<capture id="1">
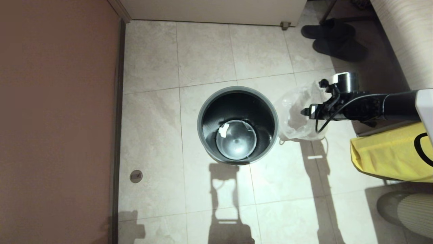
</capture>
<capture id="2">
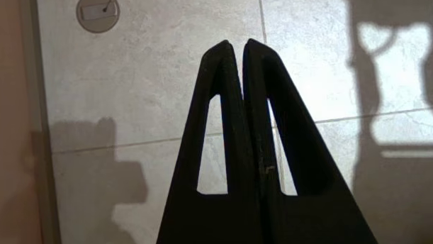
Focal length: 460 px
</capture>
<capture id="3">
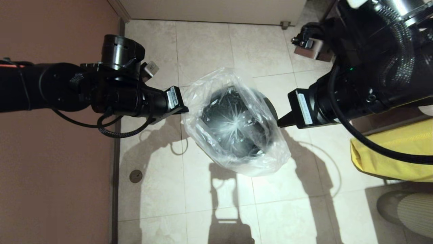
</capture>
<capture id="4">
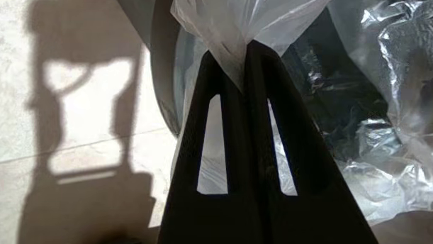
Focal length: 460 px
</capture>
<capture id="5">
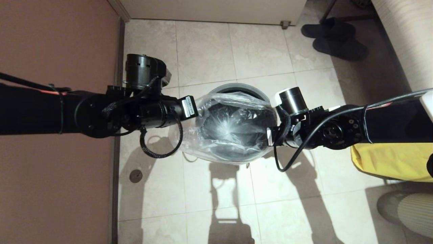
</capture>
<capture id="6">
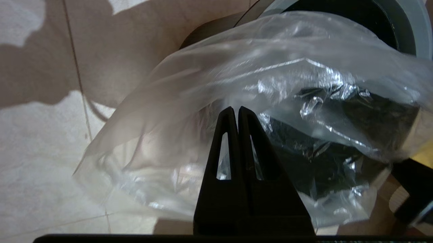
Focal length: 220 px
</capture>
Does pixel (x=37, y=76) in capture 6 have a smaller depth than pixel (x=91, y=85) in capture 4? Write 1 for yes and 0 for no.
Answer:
1
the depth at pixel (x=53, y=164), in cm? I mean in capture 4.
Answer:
About 56 cm.
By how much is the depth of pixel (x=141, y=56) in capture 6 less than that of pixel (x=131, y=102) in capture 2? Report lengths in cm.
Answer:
21 cm.
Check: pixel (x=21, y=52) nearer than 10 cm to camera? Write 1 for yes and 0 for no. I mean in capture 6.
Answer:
0
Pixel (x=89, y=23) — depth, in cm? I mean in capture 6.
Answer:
About 35 cm.
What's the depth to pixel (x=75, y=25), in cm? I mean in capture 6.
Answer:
About 35 cm.
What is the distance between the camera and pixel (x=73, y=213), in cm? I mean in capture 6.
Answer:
About 46 cm.
